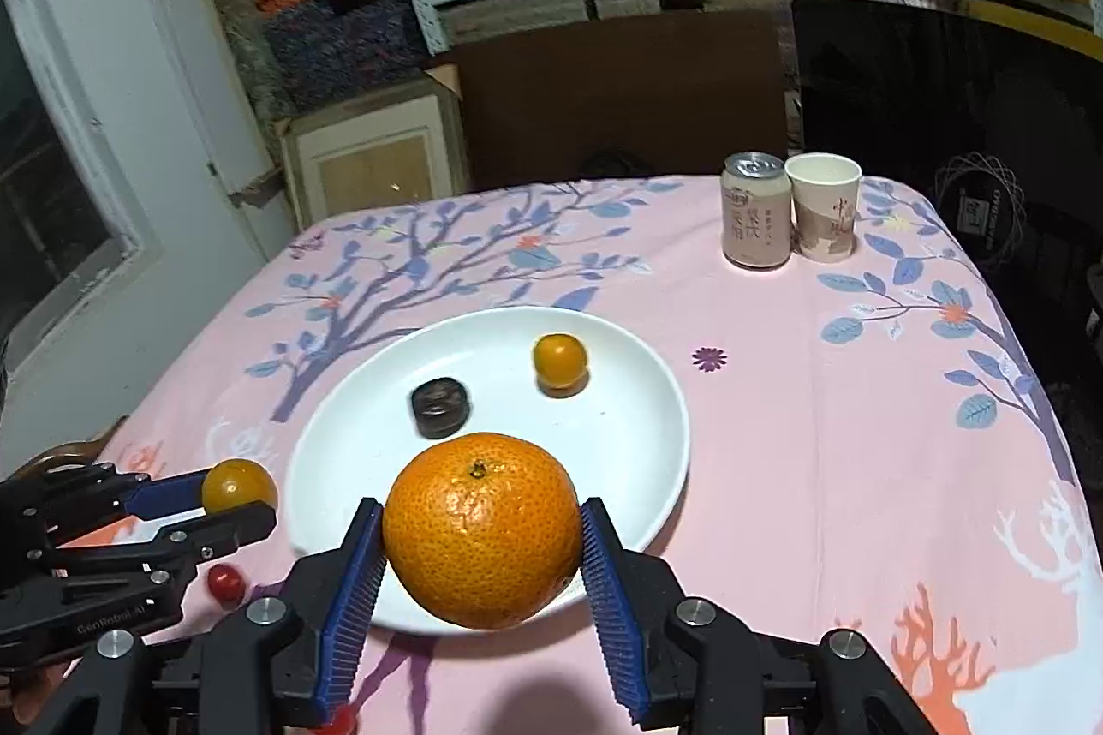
- Which way would you flick the paper cup, right or left from the camera's view, to shrink its gap to the large orange at <482, 511>?
- Left.
- Approaching the paper cup to sweep it apart from the large orange at <482, 511>: come at it from the right or left, in camera terms?
- Left.
